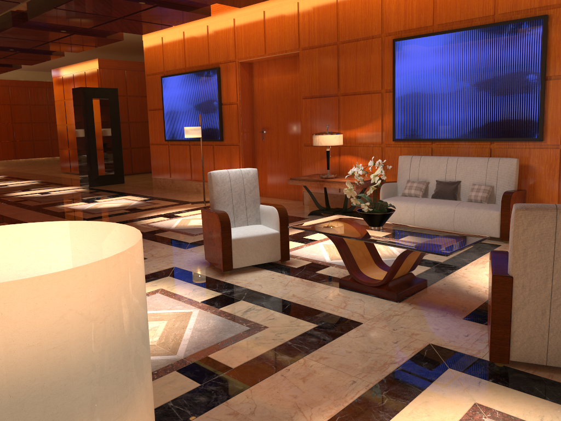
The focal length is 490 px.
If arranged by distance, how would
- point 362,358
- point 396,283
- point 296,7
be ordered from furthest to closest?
point 296,7 → point 396,283 → point 362,358

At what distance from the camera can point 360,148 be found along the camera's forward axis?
7575mm

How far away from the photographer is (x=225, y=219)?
461cm

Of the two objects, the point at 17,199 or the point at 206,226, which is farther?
the point at 17,199

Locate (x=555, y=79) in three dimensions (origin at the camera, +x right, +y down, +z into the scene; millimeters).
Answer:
(3209, -1297, 5658)

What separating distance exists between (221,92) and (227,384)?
7.64 m

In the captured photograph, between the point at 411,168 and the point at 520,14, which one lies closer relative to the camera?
the point at 520,14

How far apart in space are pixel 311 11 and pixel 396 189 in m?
3.29

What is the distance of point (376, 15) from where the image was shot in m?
7.12

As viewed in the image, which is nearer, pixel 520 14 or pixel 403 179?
pixel 520 14

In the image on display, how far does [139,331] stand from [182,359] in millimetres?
2569

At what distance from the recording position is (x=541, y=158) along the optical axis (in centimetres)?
585

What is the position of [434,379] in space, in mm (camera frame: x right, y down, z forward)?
(849, 1037, 2673)

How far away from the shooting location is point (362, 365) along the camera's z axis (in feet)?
9.36

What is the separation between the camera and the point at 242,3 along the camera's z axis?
742 centimetres

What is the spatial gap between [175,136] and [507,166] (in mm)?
7132

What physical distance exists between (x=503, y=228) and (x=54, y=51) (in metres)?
11.1

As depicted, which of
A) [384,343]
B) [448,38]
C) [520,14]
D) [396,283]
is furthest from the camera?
[448,38]

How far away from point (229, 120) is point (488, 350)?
748 cm

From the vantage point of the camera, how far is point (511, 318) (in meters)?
2.67

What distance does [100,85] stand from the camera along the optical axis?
14.3m

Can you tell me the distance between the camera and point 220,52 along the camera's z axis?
9526 millimetres

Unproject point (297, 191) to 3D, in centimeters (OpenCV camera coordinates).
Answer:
(32, 0, 907)
